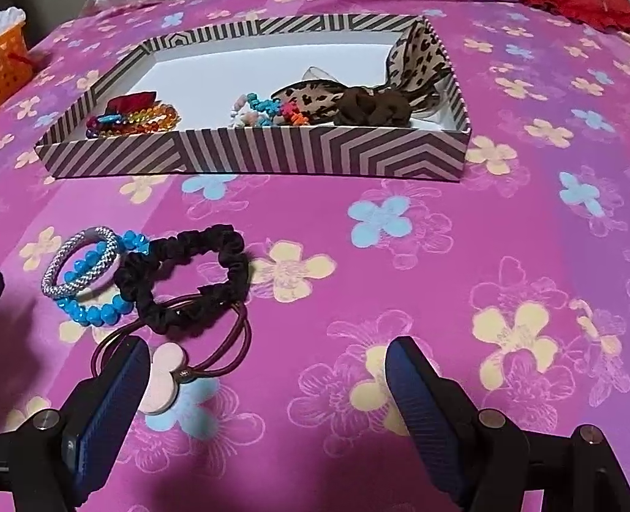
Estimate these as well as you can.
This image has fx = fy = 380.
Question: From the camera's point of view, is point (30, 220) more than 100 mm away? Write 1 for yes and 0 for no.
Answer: 1

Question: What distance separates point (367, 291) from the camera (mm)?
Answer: 179 mm

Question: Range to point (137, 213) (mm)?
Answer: 228 mm

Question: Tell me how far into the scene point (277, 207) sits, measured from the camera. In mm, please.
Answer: 220 mm

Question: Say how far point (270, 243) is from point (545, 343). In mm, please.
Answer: 151 mm

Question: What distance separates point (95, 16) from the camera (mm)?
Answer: 690 mm

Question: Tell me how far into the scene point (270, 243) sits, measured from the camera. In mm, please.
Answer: 202 mm

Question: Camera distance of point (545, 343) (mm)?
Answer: 151 mm

